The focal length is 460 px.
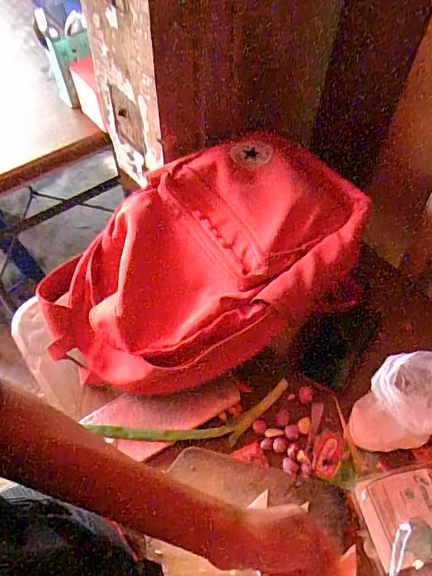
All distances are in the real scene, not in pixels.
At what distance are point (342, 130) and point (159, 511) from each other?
2.543 feet

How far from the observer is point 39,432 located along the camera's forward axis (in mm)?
341

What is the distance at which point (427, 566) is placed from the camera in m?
0.540

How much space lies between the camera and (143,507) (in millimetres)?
367

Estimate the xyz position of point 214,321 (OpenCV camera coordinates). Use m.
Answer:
(-0.002, 0.045, 0.613)

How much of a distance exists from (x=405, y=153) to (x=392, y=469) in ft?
1.902

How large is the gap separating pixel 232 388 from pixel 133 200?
327 mm

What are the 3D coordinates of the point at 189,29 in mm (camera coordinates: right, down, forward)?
(-36, -346, 634)

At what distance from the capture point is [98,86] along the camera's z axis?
0.863 meters

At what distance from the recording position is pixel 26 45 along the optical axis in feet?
4.042

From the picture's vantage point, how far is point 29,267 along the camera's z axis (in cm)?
158.2

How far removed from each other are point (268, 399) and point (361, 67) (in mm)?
570

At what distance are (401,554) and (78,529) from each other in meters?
0.398

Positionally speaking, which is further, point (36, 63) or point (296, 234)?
point (36, 63)

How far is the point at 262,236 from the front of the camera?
669 mm

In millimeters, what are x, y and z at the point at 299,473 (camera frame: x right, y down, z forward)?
(113, 252, 618)

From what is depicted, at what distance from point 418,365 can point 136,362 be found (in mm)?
358

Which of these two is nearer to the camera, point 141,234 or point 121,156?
point 141,234

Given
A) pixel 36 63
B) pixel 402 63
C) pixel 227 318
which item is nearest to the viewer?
pixel 227 318

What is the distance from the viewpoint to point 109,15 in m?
0.701

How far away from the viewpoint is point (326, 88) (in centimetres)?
83.1

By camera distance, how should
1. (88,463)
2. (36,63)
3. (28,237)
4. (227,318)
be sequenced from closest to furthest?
(88,463) < (227,318) < (36,63) < (28,237)

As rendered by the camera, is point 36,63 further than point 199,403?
Yes
